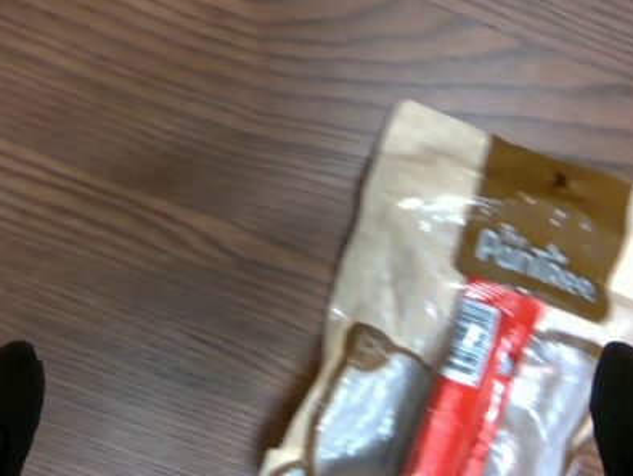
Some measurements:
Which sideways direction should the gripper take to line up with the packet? right
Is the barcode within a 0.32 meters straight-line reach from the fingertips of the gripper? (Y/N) Y
